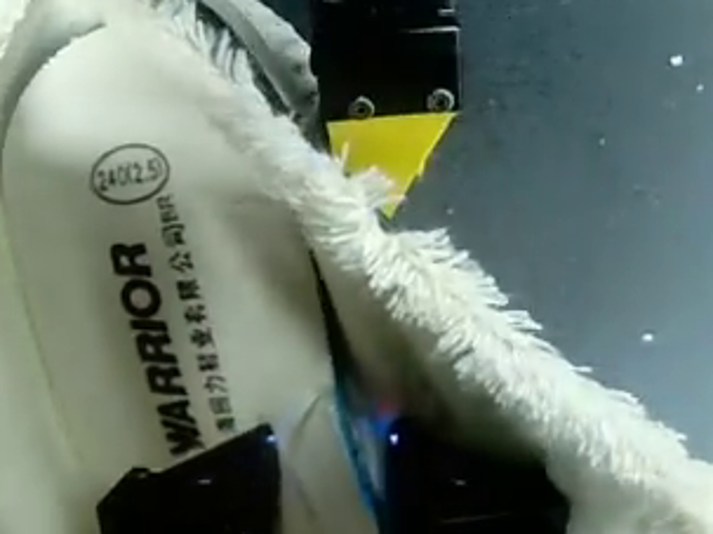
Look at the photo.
How far from the camera would you say the spot at (678, 351) is?
117 mm
Straight-line distance, the spot at (678, 351) to the spot at (196, 384)?
126 mm
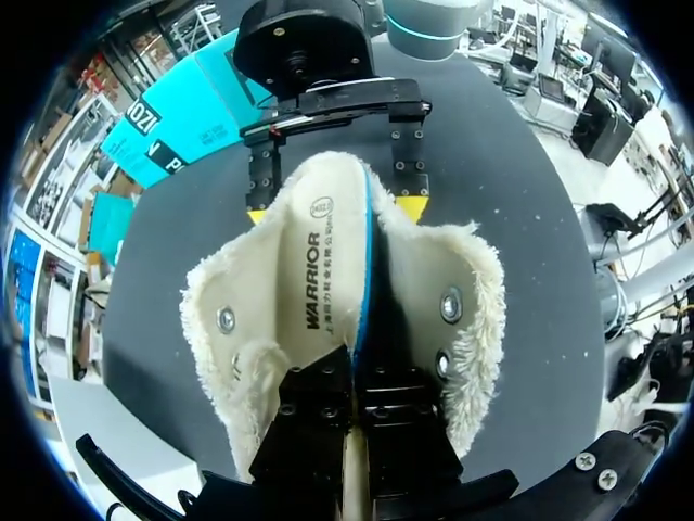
How far from the camera would you say the spot at (221, 231) is?
199 mm
Straight-line distance, the spot at (275, 241) to the spot at (508, 332)?
156 mm
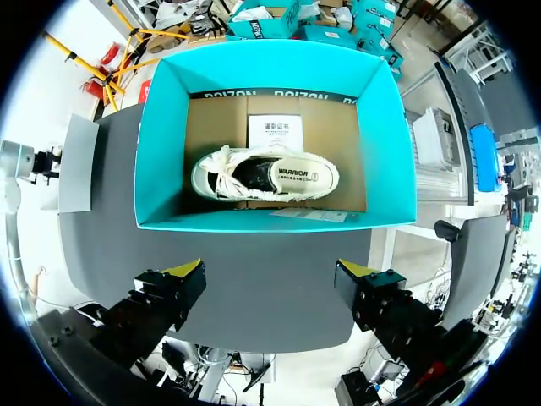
How far from the camera would you say the spot at (352, 145) is?
342 mm
Straight-line distance, the spot at (372, 101) to the spot at (223, 52)?
289 mm
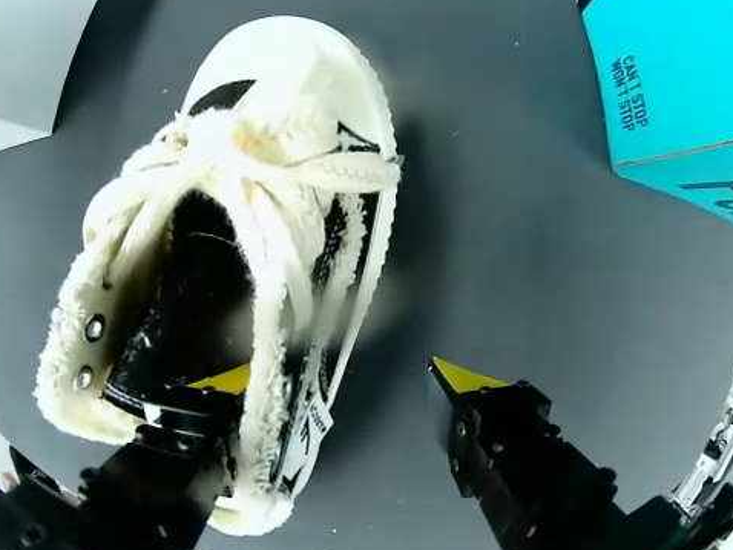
How far from the camera would you say the spot at (322, 469) is?
172 mm
Straight-line distance, the spot at (143, 287) to the spot at (322, 469)?
153 mm
